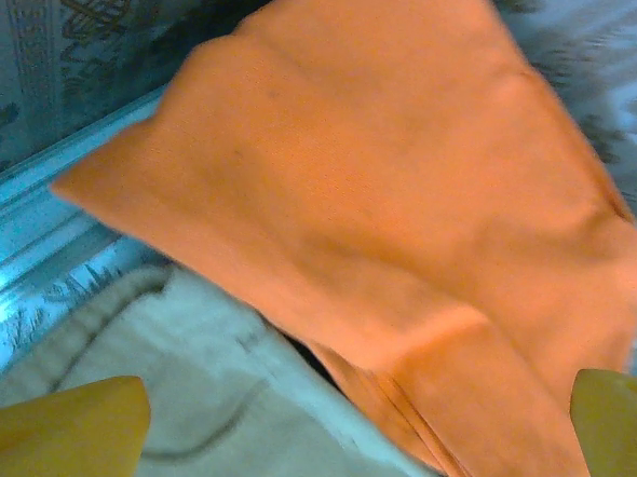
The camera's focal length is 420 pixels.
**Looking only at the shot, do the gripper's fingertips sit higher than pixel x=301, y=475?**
Yes

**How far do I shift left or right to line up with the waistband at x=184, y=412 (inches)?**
Left 3.7 in

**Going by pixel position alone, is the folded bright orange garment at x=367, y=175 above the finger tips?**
Yes

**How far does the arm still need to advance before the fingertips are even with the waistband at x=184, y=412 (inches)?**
3.8 in

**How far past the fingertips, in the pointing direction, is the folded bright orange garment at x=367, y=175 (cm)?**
15.9 cm

